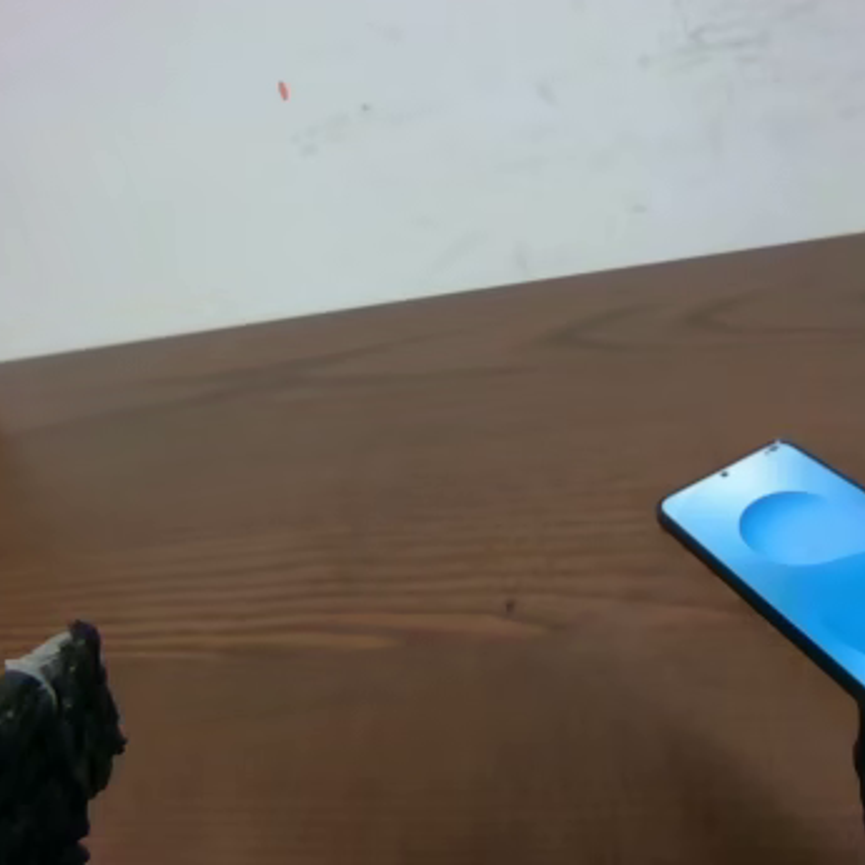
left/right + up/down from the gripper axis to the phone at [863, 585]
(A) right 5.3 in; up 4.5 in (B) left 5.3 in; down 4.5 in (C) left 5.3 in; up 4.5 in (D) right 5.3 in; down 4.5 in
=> D
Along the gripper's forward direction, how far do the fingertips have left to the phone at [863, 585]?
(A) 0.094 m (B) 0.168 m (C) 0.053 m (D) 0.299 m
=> B
